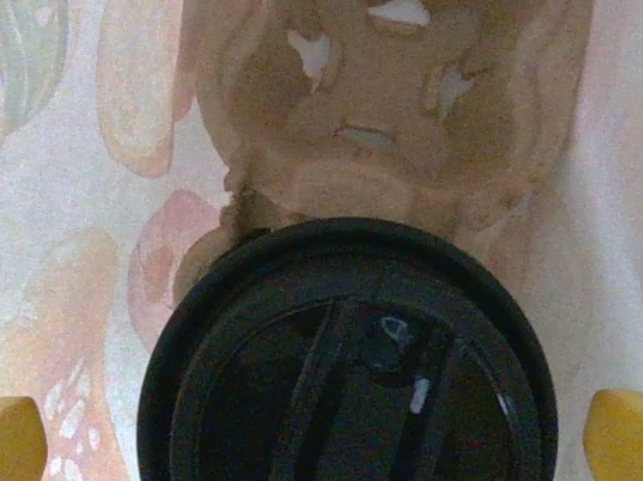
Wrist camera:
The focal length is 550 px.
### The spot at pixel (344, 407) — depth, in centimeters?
~11.3 centimeters

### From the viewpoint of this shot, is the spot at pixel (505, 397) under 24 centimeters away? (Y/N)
Y

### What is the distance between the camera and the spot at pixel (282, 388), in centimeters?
~11.5 centimeters

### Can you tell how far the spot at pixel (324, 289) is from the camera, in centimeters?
~11.3 centimeters

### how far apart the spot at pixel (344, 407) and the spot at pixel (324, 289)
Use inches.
~1.0 inches

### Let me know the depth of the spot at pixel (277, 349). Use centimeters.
~11.4 centimeters

